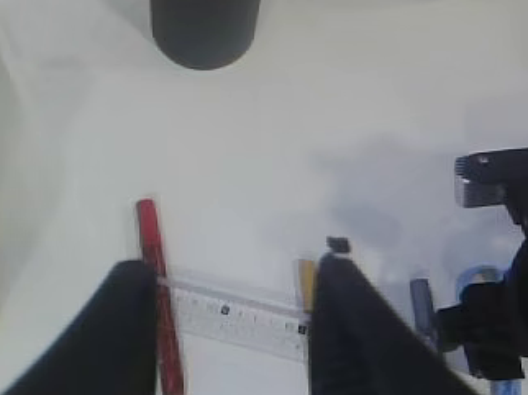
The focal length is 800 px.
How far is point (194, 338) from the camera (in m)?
0.521
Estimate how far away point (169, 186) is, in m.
0.563
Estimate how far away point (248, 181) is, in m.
0.567
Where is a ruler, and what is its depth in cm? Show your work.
Pixel: (213, 313)
Opposite edges: (227, 342), (238, 296)
Span in pixels = √((238 − 227)² + (342 − 296)²) = 47 px
True span ≈ 3.0 cm
Distance from the camera = focal length × true span ÷ span in pixels = 800 × 3.0 ÷ 47 = 51.1 cm
